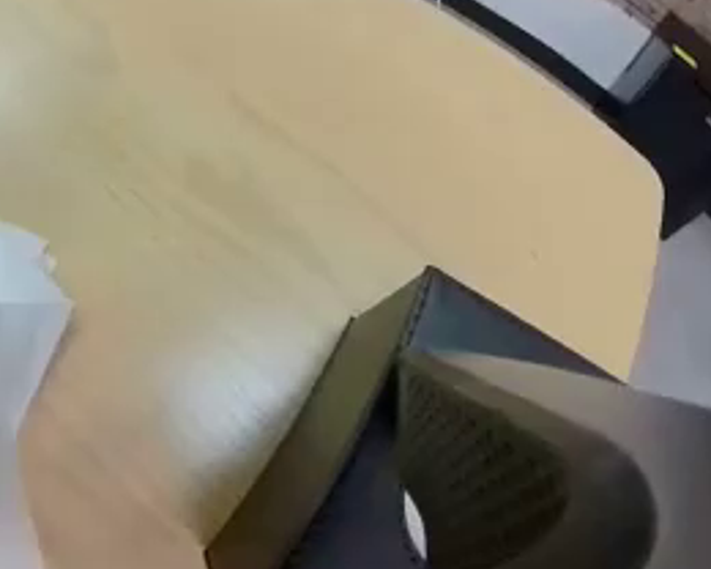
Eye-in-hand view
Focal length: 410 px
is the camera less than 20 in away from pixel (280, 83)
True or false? true
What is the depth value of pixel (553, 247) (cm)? Pixel (553, 247) sits about 27.6 cm away.
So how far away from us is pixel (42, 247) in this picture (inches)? Looks like 6.3 in.
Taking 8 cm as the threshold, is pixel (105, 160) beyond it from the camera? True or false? true
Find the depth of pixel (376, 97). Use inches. Maybe 10.5 in.
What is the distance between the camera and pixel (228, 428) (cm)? The camera is 17.6 cm from pixel (228, 428).
